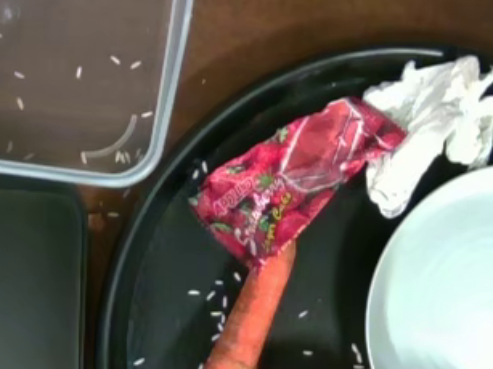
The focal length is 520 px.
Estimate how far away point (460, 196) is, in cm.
32.2
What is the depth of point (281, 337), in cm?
32.1
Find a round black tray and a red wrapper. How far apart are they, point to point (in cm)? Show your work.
Round black tray: at (158, 328), depth ~ 31.1 cm
Red wrapper: at (260, 198), depth ~ 30.1 cm
Gap across the image ~ 9.8 cm
Depth gap = 31.1 - 30.1 = 1.0 cm
Straight-line distance = sqrt(gap across the image**2 + depth gap**2) = sqrt(9.8**2 + 1.0**2) = 9.9 cm
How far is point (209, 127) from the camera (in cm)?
29.1
